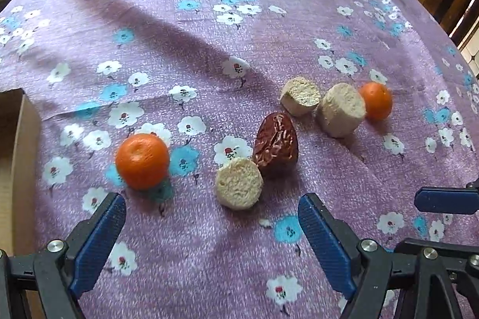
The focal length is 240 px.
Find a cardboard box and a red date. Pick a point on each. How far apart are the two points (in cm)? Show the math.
Cardboard box: at (29, 115), depth ≈ 14.2 cm
Red date: at (277, 145), depth ≈ 14.1 cm
Offset across the image ≈ 17.7 cm
Depth offset = 14.2 − 14.1 = 0.1 cm
Straight-line distance = √(offset across the image² + depth offset²) = √(17.7² + 0.1²) = 17.7 cm
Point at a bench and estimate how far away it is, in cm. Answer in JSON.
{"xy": [143, 22], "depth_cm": 21.1}
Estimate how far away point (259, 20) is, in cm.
24.2
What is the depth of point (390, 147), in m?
0.17
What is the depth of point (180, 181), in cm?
15.1
